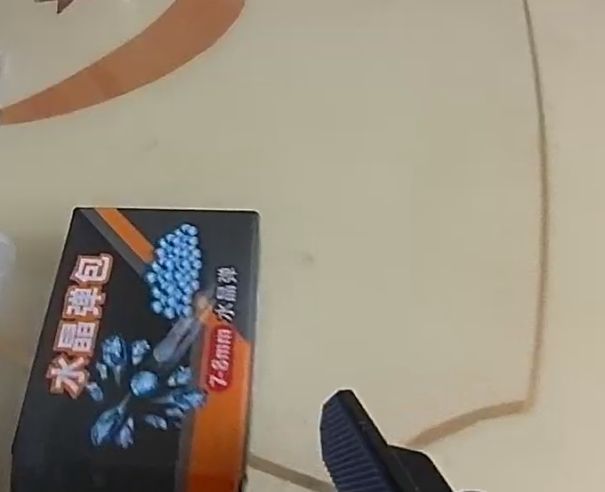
<question>How far back from the lens is the black box seen at (137, 395) (cm)? Round it. Format: JSON</question>
<answer>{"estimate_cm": 11}</answer>
<question>depth from camera for the bench seen at (426, 154)
Answer in cm. Round it. Format: JSON</question>
<answer>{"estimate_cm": 20}</answer>
<question>Are the camera and pixel (47, 111) separated by more than 9 centimeters? Format: JSON</question>
<answer>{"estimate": true}</answer>
<question>Answer this for the image: pixel (44, 132) closer to the camera than pixel (359, 381)? Format: JSON</question>
<answer>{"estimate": false}</answer>
